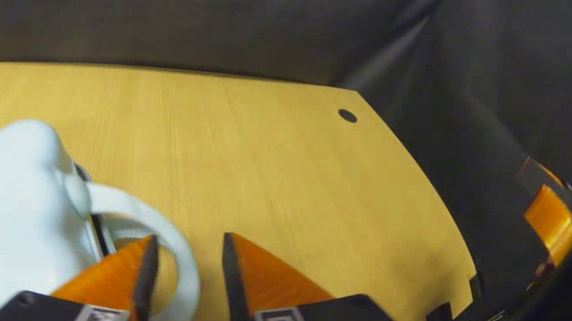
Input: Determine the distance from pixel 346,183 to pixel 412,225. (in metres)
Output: Roughly 0.178 m in a straight line.
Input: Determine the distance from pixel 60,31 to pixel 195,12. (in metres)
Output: Roughly 0.283 m in a straight line.
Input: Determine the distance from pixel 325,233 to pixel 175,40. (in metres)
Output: Roughly 0.492 m in a straight line.
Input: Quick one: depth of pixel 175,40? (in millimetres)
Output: The camera is 473 mm from pixel 175,40.
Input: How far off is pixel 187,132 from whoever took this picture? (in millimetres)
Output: 427 mm.
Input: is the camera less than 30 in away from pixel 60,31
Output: yes
